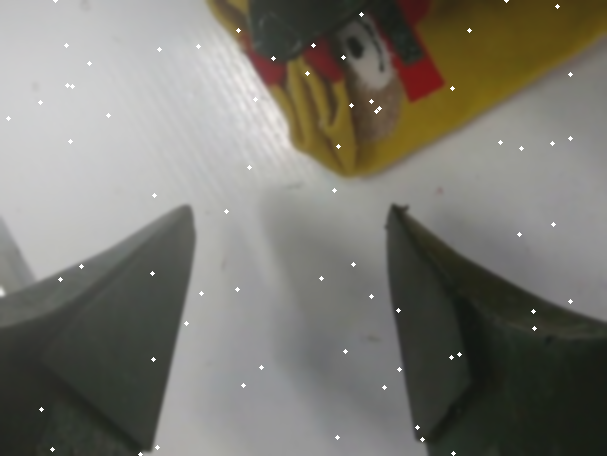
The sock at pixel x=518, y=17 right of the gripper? yes
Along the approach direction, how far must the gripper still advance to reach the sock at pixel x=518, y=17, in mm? 45 mm
